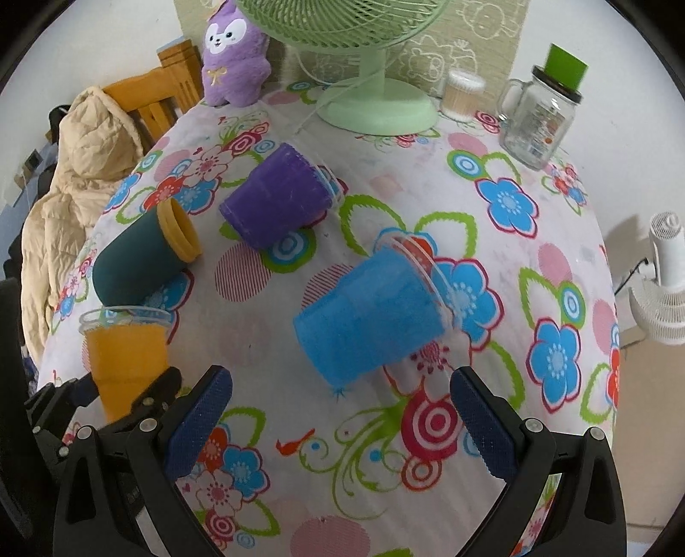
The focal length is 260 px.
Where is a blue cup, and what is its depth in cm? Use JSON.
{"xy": [368, 315], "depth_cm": 13.3}
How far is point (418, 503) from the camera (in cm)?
13.7
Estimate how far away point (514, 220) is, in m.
0.23
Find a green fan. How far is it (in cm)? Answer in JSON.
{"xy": [376, 107], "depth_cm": 27.7}
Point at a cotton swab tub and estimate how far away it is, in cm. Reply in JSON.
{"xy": [460, 92], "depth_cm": 25.7}
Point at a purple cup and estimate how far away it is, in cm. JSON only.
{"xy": [278, 201], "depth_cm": 17.5}
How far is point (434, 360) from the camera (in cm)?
17.7
